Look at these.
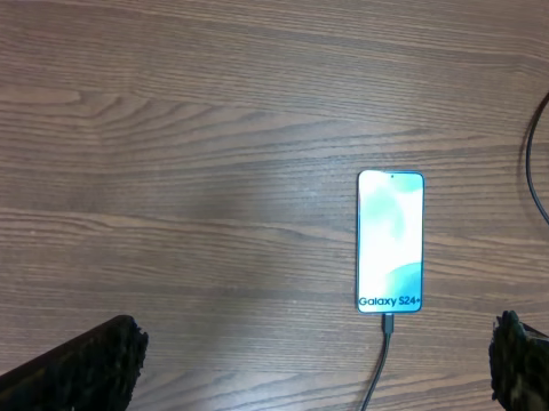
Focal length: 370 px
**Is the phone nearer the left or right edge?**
right

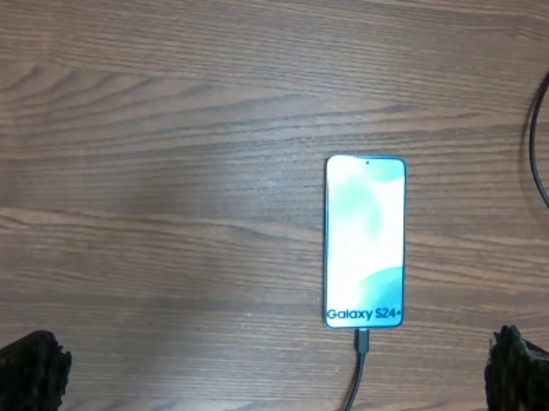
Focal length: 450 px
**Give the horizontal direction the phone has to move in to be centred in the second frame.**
left

